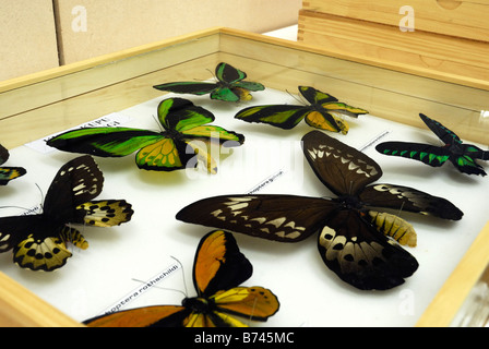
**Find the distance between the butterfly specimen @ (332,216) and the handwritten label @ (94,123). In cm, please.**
25.4 centimeters

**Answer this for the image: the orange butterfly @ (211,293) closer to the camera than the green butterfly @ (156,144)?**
yes

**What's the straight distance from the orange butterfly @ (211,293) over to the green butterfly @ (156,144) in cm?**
17.8 centimeters

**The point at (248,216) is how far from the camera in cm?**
54.7 centimeters

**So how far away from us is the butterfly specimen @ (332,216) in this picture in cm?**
55.3 centimeters

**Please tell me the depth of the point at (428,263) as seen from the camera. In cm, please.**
54.4 centimeters

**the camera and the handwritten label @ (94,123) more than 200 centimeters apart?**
no

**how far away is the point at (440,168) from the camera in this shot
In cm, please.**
66.1 centimeters

